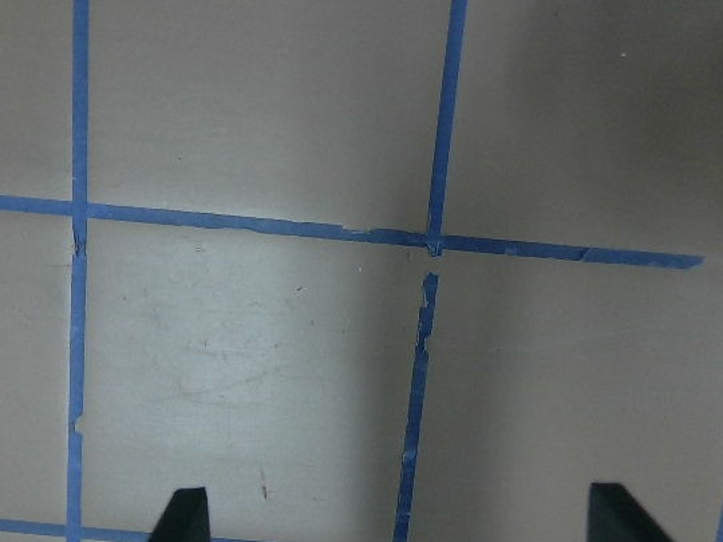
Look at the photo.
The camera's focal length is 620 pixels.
does the spot at pixel 359,378 sit further than 20 cm away from the lens
=> Yes
Could you estimate how far the spot at pixel 356,509 is from the camera? Round it. Tell me briefly.
=> The spot at pixel 356,509 is at a depth of 46 cm.
What depth does the camera see the spot at pixel 299,494 at? Round it. Tell me briefly.
=> The camera sees the spot at pixel 299,494 at a depth of 45 cm.
Work out how far the spot at pixel 360,301 is from the camera's viewpoint. Round it. Tell me briefly.
=> The range from the camera to the spot at pixel 360,301 is 43 cm.
